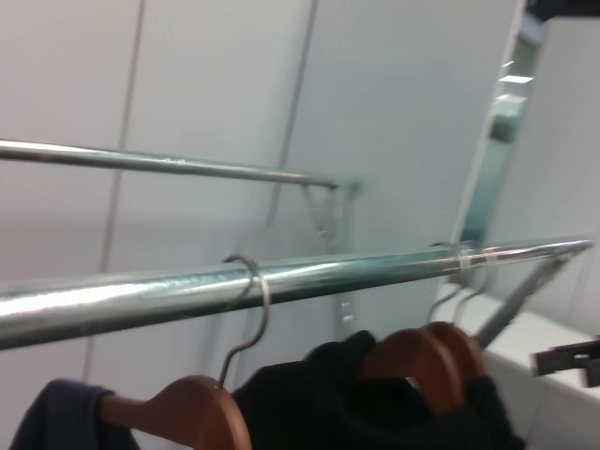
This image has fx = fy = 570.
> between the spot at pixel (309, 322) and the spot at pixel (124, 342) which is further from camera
The spot at pixel (309, 322)
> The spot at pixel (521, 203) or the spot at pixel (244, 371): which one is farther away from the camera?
The spot at pixel (521, 203)
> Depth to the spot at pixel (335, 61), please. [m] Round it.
1.2 m
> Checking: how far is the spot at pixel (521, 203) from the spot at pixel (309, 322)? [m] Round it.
1.6 m
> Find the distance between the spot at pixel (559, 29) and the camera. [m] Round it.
2.4 m
